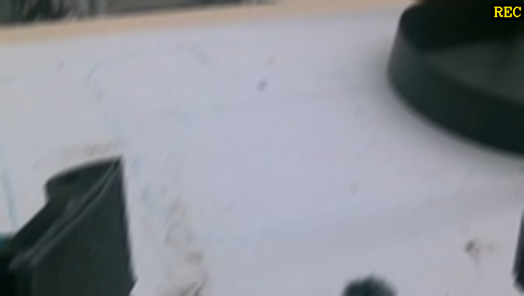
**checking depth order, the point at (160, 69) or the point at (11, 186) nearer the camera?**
That would be the point at (11, 186).

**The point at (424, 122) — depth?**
I'd say 30.8 centimetres.

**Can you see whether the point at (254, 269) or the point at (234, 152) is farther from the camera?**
The point at (234, 152), by depth.

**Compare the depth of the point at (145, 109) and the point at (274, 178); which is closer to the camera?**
The point at (274, 178) is in front.

